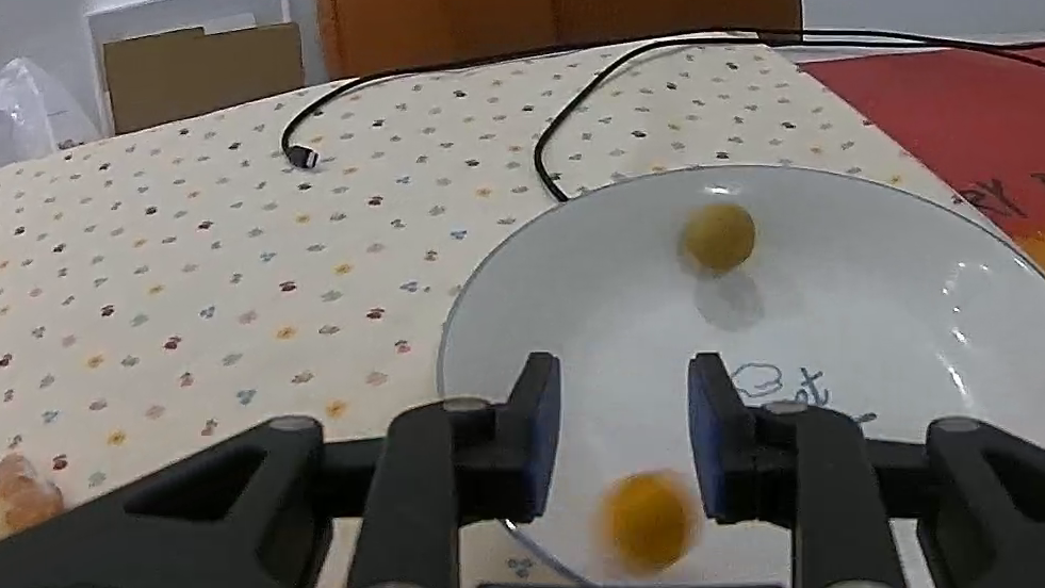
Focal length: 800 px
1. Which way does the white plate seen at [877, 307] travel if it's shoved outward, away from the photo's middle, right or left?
Right
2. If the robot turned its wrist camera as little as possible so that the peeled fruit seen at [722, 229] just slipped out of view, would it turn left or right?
Left
